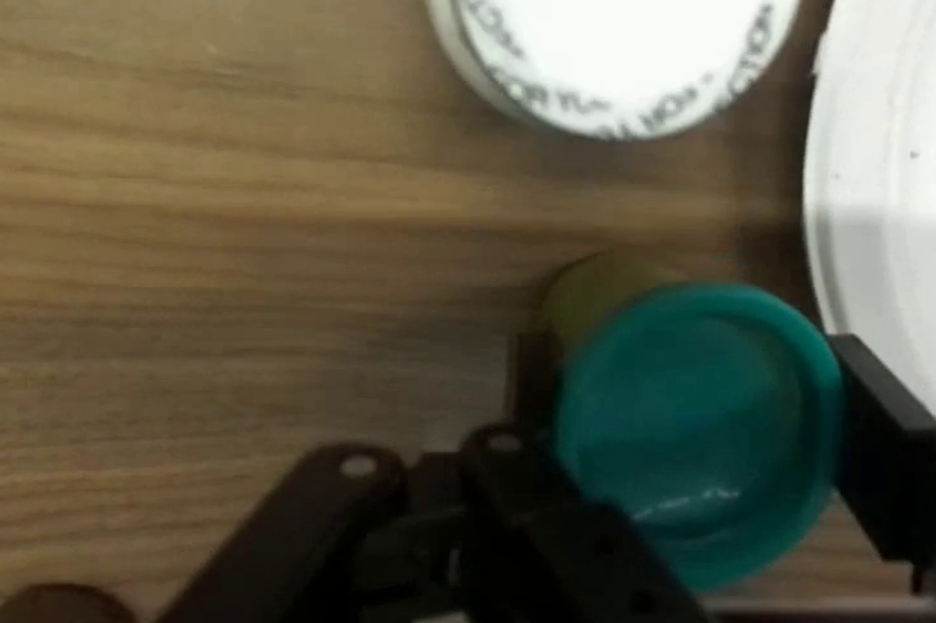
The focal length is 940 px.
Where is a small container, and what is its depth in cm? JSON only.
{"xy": [697, 427], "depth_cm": 15.5}
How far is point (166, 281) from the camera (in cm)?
19.3
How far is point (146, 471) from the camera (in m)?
0.205
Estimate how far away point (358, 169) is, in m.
0.190
